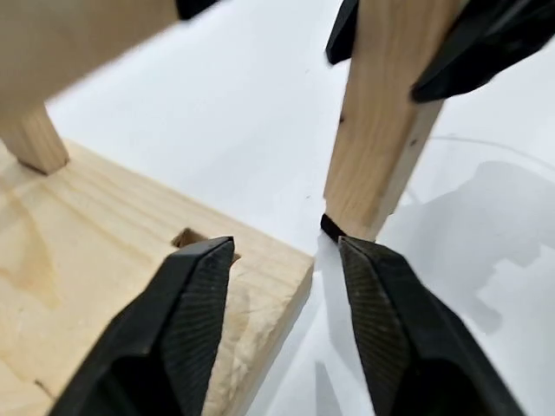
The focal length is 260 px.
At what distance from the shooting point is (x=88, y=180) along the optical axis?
168 millimetres

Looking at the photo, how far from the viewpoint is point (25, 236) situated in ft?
0.46

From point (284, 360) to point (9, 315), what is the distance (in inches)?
4.86

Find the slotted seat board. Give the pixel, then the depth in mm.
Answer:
[77, 234], 142 mm

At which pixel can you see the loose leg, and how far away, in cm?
(382, 130), 10.8 cm

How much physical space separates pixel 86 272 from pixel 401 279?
0.457 feet

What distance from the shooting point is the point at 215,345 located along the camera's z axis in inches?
3.22

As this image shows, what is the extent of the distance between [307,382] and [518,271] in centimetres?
14.0

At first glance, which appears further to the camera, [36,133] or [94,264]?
[36,133]

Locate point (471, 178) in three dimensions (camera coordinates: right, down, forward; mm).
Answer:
(146, -37, 204)

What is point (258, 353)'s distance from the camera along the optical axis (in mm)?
105

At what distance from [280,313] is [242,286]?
2.2 cm

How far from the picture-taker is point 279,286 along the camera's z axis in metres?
0.12

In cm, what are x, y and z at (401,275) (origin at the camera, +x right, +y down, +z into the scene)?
(3.0, 1.2, 6.6)

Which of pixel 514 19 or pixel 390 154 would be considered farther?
pixel 390 154

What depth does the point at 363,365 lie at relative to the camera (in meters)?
0.08

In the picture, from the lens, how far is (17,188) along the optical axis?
6.41 inches

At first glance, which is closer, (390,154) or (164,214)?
(390,154)

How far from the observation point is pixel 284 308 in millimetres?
115
